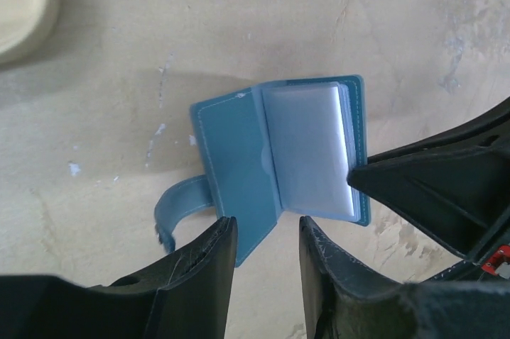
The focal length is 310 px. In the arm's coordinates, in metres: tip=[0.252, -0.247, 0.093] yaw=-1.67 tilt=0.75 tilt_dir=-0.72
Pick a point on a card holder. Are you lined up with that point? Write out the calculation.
Card holder: at (281, 136)
Spot straight below the gripper: (233, 195)
Offset right in the image: about 0.043 m
Offset up in the image: about 0.032 m
Image right, in the arm's axes = (cos(yaw), sin(yaw)) = (cos(-1.67), sin(-1.67)) = (-0.099, -0.995)
Image up, in the arm's axes = (-sin(yaw), cos(yaw)) = (0.995, -0.099)
Move = offset right * image right + offset up * image up = 0.043 * (-0.099, -0.995) + 0.032 * (0.995, -0.099) = (0.028, -0.046) m
Goal = tip + move = (0.252, -0.247) + (0.028, -0.046) = (0.280, -0.293) m
Length of the move = sqrt(0.028^2 + (-0.046)^2) = 0.054 m
Lined up (within 0.02 m)? 0.054 >= 0.02, so no
